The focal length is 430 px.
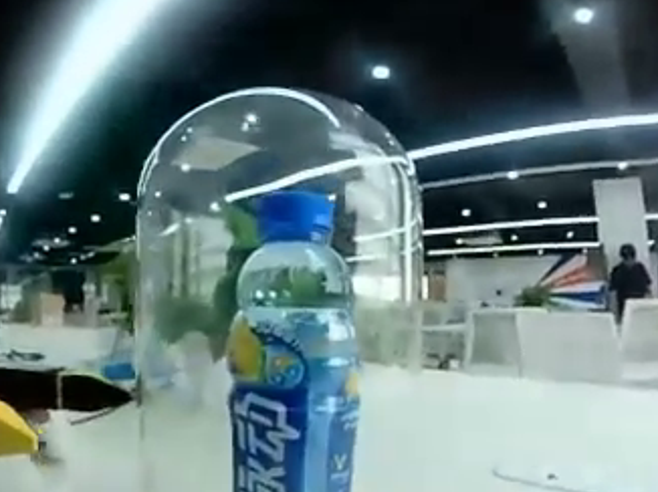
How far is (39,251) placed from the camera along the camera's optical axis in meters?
4.516

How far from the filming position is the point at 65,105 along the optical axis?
9.901ft

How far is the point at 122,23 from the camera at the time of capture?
2345mm

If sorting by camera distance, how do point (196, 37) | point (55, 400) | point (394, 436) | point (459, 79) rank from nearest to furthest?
1. point (55, 400)
2. point (394, 436)
3. point (196, 37)
4. point (459, 79)

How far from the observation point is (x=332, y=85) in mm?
3345

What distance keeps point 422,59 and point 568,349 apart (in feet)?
7.952

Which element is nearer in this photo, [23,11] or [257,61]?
[23,11]

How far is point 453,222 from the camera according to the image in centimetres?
539.1

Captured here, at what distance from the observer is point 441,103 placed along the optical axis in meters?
3.500

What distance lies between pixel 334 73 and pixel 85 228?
12.016 feet

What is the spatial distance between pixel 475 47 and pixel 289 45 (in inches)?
52.74

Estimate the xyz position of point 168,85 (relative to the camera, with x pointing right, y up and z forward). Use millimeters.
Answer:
(-1221, 1345, 3120)

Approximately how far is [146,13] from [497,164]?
12.197ft

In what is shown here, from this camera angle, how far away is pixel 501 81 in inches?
122.69

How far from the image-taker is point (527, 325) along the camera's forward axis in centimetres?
132.8

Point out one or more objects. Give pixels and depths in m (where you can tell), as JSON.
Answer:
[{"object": "clear glass dome cover", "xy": [194, 285]}, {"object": "blue Mizone bottle", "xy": [295, 406], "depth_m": 0.185}, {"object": "flat clear sheet", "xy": [618, 484]}]

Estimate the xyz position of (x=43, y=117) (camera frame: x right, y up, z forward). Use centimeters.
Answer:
(-245.4, 127.6, 309.6)

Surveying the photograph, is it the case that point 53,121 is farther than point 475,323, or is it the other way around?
point 53,121
